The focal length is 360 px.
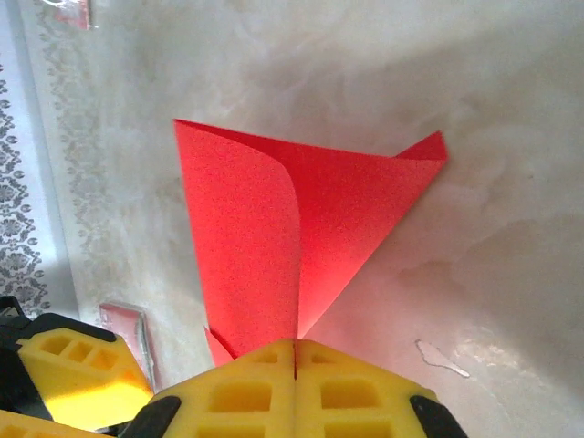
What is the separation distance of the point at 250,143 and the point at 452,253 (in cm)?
6.6

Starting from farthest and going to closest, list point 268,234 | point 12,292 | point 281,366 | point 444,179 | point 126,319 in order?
1. point 12,292
2. point 126,319
3. point 268,234
4. point 444,179
5. point 281,366

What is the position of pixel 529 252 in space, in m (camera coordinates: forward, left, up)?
(0.085, -0.057, -0.007)

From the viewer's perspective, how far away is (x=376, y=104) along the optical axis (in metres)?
0.109

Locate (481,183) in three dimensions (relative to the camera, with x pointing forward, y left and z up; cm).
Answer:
(9.0, -4.8, 1.0)

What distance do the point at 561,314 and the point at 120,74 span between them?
302 millimetres

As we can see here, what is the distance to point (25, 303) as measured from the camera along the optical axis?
0.634m

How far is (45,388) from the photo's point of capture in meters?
0.164

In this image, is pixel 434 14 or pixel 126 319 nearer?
pixel 434 14

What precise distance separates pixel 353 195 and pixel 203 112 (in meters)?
0.117

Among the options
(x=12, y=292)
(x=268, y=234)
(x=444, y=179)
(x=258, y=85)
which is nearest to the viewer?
(x=444, y=179)

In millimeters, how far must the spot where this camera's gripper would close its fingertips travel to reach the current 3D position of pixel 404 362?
45

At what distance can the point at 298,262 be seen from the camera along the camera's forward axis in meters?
0.115

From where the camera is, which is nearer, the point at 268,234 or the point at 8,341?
the point at 268,234

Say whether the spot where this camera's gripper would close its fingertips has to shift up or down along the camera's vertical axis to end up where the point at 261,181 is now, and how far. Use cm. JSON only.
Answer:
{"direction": "up", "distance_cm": 4.8}

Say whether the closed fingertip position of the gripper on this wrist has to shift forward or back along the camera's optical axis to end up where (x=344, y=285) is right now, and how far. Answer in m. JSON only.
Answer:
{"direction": "forward", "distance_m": 0.027}

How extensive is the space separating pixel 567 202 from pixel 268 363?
0.074 m

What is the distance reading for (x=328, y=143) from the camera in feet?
0.416

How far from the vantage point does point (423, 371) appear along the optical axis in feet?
0.371

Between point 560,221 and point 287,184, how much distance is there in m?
0.068

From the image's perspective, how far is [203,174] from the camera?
5.00 inches

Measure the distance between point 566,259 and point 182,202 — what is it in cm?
19.7

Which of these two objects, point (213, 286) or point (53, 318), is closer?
point (213, 286)

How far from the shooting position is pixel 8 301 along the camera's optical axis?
19.0 centimetres

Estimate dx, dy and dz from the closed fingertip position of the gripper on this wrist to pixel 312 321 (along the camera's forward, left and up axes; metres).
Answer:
(0.034, -0.007, 0.000)

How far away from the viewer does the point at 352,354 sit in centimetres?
13.6

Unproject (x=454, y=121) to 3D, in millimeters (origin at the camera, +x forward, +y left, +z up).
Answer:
(93, -42, 26)
